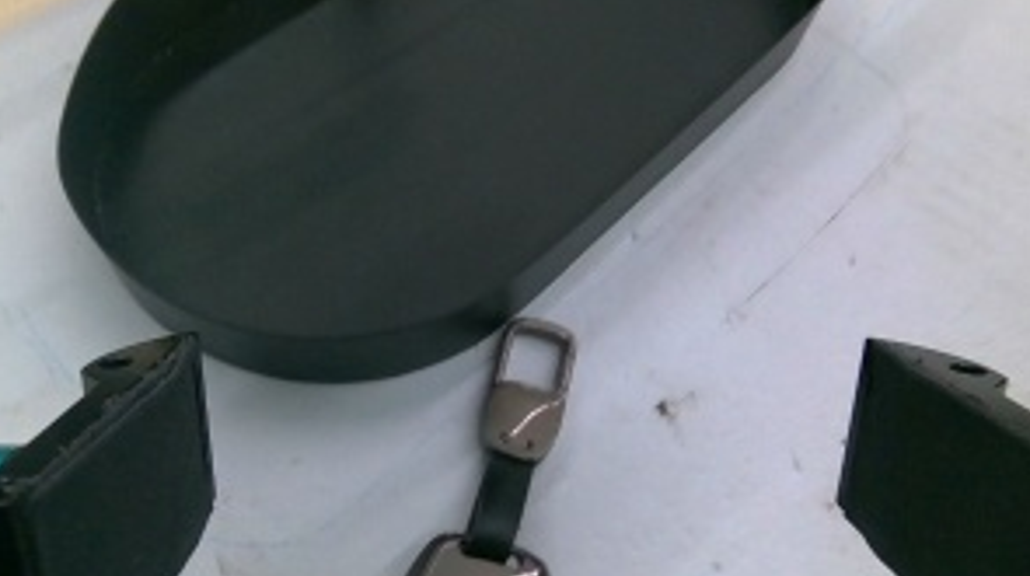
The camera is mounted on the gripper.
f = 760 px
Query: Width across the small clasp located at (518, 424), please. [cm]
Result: About 2.0 cm
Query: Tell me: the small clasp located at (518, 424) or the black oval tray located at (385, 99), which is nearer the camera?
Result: The small clasp
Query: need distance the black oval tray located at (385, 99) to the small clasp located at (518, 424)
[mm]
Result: About 122 mm
